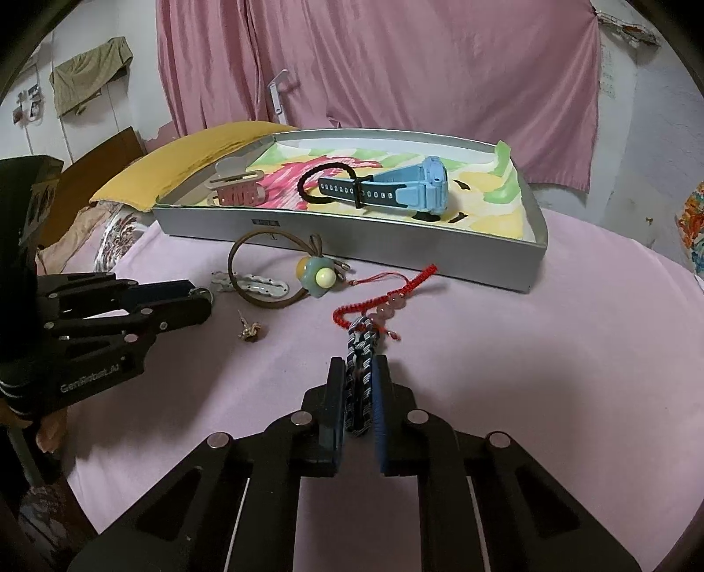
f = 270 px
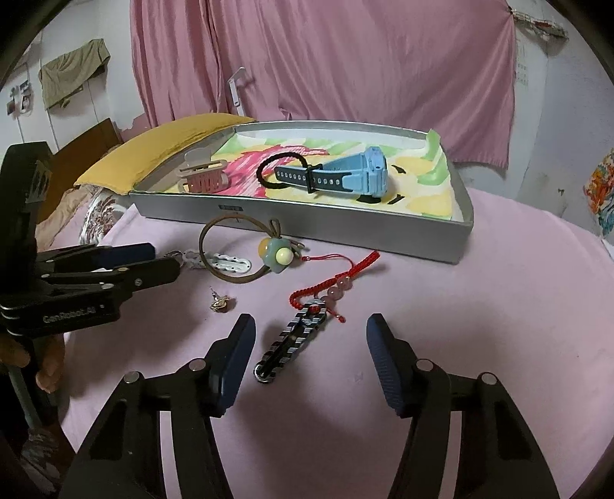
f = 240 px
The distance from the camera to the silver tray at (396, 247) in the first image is 15.7 cm.
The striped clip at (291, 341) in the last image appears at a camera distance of 12.4 cm.
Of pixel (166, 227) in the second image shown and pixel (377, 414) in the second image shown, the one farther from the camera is pixel (166, 227) in the second image shown.
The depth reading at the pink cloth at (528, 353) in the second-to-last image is 12.4 cm.
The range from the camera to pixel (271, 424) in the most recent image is 9.7 cm.
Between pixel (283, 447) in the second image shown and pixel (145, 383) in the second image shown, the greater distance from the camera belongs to pixel (283, 447) in the second image shown.
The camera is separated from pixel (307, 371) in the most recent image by 11.7 cm.
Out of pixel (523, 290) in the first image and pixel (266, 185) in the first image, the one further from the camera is pixel (266, 185) in the first image.
